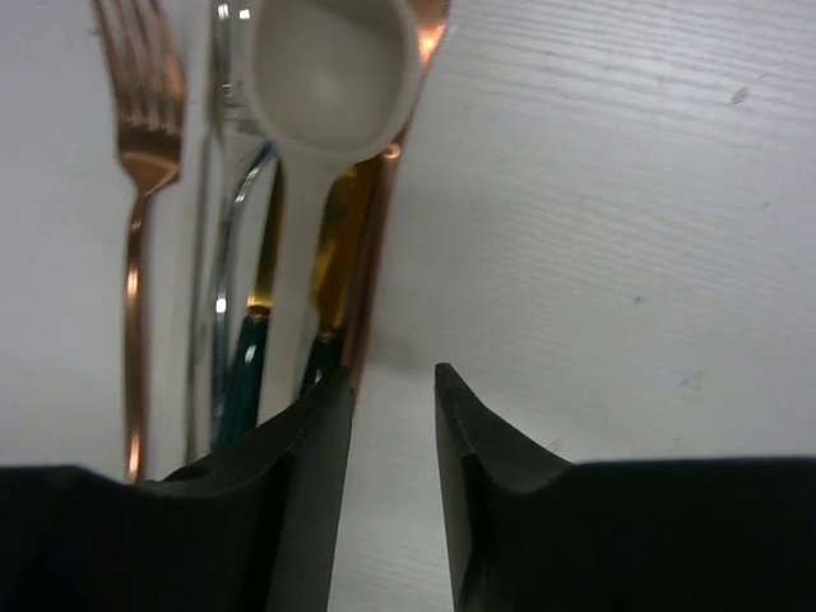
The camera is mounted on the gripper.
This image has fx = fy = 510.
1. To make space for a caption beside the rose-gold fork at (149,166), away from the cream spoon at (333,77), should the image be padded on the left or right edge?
Left
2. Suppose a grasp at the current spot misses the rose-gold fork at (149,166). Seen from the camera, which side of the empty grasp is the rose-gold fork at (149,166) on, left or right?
Left
